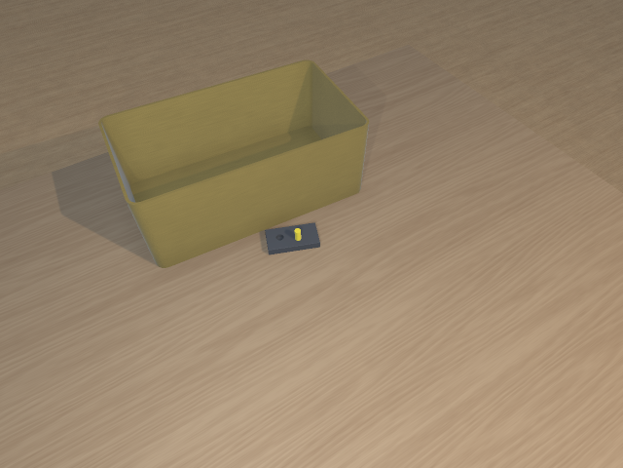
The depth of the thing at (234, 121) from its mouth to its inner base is 151 mm.
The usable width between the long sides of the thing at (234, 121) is 212 mm.
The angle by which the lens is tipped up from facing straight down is 38 degrees.
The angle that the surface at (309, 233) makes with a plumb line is 90 degrees.
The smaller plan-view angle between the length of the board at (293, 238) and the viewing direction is 79 degrees.
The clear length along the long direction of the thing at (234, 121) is 386 mm.
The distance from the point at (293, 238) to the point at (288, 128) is 291 mm.
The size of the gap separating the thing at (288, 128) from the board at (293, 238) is 11 mm.
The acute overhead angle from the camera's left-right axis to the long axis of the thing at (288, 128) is 27 degrees.
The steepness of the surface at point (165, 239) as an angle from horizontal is 90 degrees.
